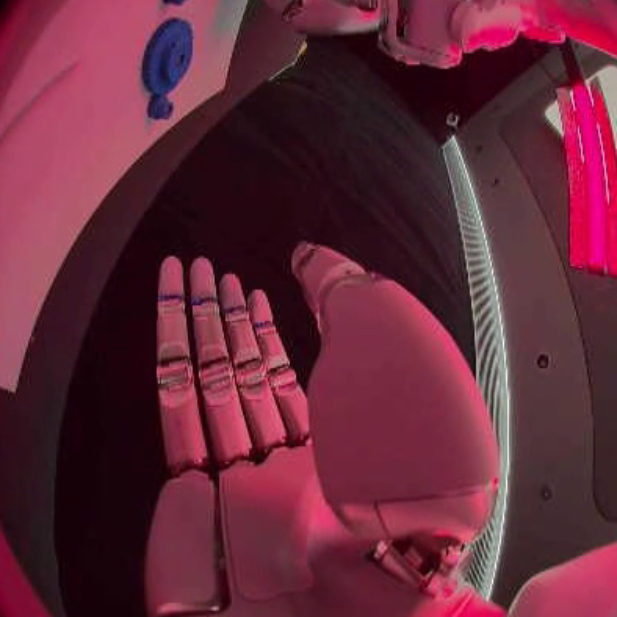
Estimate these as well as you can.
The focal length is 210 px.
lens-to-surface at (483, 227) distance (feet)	4.7
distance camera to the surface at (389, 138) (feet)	4.3
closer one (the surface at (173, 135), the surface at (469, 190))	surface at (173, 135)
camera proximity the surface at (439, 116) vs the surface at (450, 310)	surface at (450, 310)
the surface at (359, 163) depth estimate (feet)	3.4
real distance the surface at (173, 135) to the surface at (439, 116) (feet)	9.6
